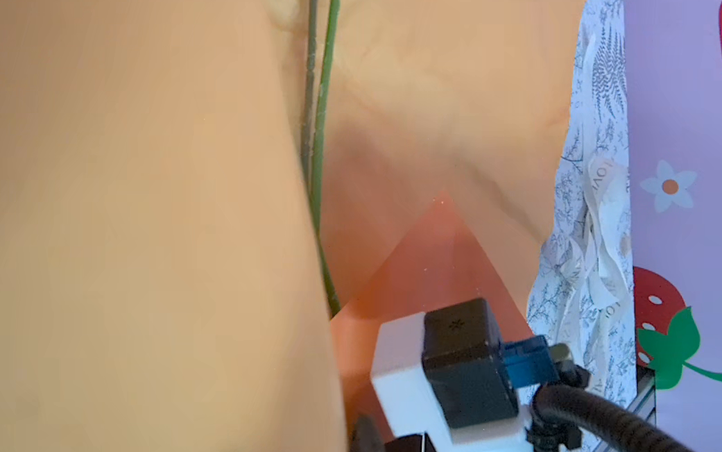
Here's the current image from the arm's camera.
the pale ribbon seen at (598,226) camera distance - 485 millimeters.
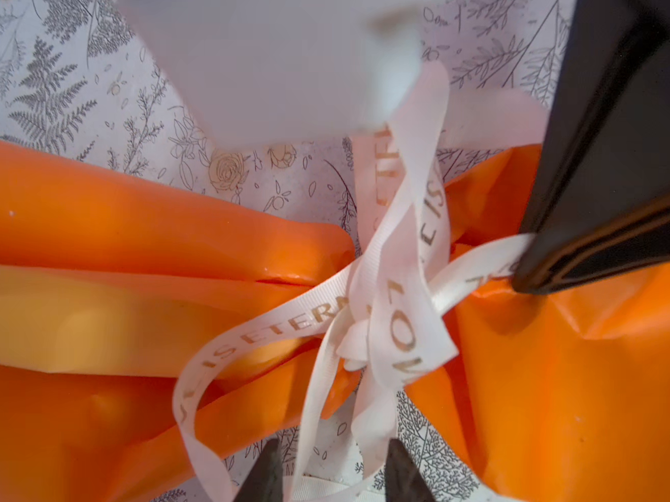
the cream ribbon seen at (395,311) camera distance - 80 millimeters.
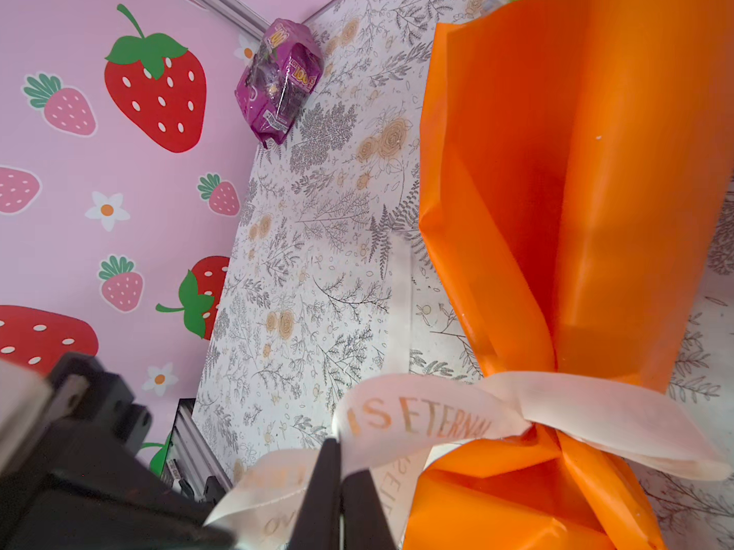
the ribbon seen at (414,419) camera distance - 98 millimeters.
